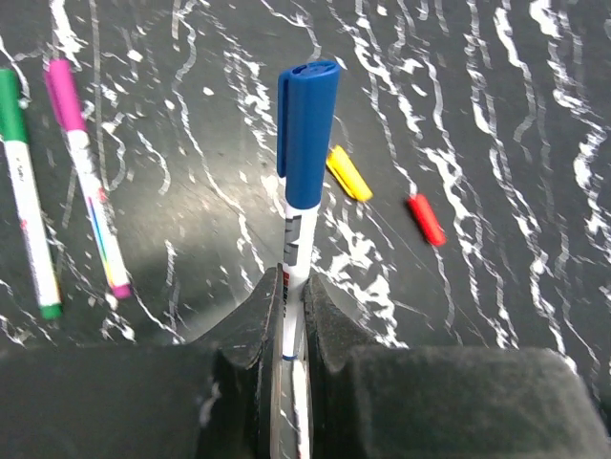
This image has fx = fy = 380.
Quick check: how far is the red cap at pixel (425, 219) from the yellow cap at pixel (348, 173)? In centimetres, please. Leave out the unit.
7.2
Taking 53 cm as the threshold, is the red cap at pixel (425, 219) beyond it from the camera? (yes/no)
No.
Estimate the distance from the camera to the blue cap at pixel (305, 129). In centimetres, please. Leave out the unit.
9.3
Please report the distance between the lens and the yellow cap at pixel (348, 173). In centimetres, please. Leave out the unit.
26.6
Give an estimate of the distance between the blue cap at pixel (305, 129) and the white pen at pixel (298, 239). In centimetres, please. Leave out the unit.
3.9
